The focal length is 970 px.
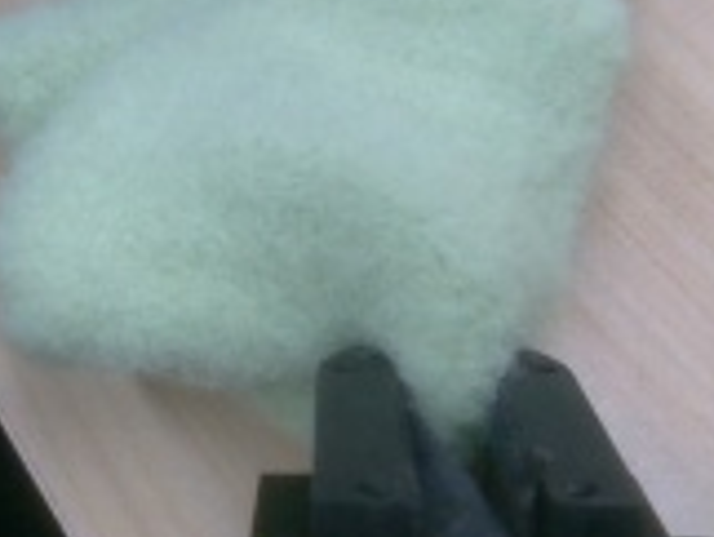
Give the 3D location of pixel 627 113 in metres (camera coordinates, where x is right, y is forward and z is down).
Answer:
(0.040, 0.145, -0.023)

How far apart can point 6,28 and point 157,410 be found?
5.3cm

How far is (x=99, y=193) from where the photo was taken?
0.09 m

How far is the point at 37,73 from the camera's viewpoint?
0.12 metres

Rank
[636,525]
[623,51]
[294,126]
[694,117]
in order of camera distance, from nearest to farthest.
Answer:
1. [636,525]
2. [294,126]
3. [623,51]
4. [694,117]

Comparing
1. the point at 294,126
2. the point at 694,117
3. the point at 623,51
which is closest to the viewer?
the point at 294,126

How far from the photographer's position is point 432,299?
0.286 ft

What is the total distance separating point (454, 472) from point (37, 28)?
0.08 metres

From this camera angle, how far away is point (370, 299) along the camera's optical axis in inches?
3.46

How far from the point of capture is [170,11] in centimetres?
10.9

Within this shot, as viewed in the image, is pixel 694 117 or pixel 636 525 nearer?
pixel 636 525

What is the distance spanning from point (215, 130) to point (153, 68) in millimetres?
12

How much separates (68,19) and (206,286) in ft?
0.17

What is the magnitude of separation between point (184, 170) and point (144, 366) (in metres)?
0.02

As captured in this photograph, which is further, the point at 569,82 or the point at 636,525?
the point at 569,82

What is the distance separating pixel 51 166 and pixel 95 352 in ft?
0.06

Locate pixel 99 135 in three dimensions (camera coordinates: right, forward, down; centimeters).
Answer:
(-2.4, 9.3, -1.2)

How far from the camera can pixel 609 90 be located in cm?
11.2

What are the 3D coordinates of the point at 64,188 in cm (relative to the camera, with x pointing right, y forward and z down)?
(-2.7, 9.0, -0.7)

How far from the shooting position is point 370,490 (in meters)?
0.07

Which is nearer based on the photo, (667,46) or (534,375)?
(534,375)

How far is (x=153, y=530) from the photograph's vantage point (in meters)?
0.12

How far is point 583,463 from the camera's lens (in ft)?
0.25
